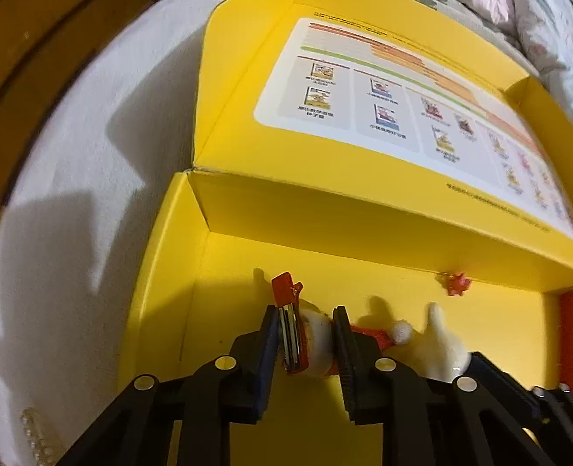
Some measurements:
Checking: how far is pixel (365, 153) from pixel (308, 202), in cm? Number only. 3.4
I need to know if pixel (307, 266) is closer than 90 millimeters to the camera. no
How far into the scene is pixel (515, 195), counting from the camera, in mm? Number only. 123
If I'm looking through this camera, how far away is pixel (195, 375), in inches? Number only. 2.7
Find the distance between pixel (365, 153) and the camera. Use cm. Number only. 11.0
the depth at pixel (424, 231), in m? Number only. 0.111
